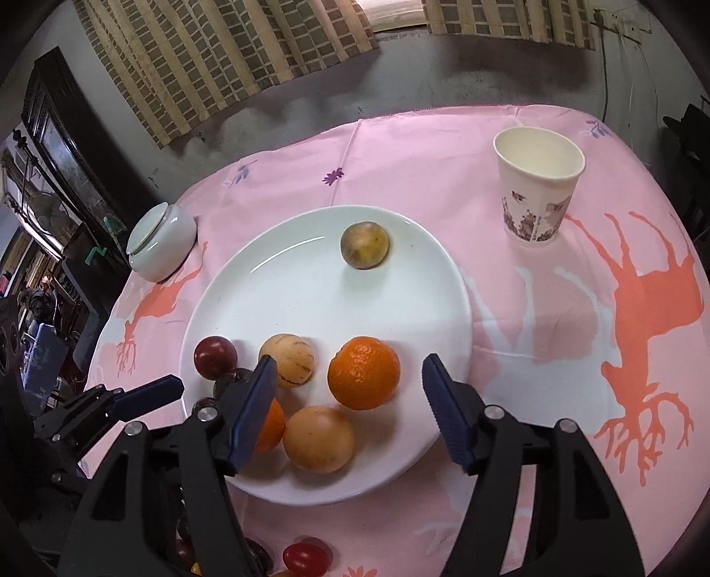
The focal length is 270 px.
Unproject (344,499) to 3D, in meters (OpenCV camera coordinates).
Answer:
(-0.004, 0.118, 0.121)

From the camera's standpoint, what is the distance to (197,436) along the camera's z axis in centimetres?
6.2

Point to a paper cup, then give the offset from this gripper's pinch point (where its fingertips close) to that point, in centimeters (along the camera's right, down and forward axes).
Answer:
(537, 186), offset (12.0, -10.4, 0.9)

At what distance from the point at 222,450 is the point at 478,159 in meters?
0.330

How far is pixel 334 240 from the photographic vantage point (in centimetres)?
25.9

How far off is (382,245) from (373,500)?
0.640 ft

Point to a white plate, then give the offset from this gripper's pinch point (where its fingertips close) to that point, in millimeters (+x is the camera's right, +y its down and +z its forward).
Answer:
(399, 285), offset (38, -41, 91)

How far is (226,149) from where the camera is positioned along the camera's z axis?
3.023 ft

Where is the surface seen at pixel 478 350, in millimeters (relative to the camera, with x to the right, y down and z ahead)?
(88, 42, 172)

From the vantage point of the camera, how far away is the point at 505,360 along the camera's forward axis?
0.161m

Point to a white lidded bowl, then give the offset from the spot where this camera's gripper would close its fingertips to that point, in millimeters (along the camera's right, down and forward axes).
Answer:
(159, 240), offset (-293, -112, 207)

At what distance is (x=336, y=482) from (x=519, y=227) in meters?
0.228

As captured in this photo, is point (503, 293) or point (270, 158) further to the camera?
point (270, 158)

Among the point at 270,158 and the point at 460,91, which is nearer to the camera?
the point at 270,158

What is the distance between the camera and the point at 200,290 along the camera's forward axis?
31.3 cm

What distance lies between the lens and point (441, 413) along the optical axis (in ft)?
0.291

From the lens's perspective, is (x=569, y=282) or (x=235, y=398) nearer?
(x=235, y=398)

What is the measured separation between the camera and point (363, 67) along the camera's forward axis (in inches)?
24.21

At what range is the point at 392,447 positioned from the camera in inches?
5.82

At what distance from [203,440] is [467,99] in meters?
0.946
